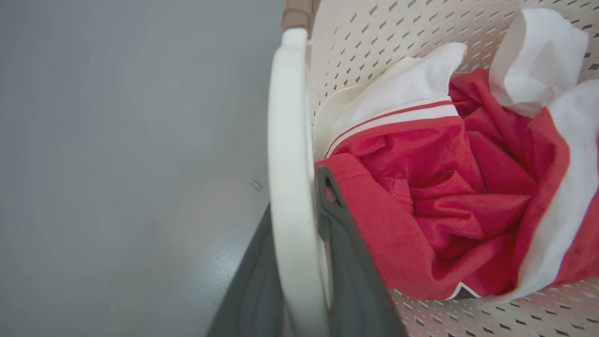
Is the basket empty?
No, it holds fabric
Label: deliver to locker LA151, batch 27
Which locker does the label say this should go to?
Locker LA151
What is the distance between the spot at pixel x=513, y=23 and the spot at pixel x=85, y=300, measured point to point, in centimetres?
44.8 cm
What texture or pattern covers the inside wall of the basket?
Rows of small holes
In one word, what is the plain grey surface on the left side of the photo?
Floor
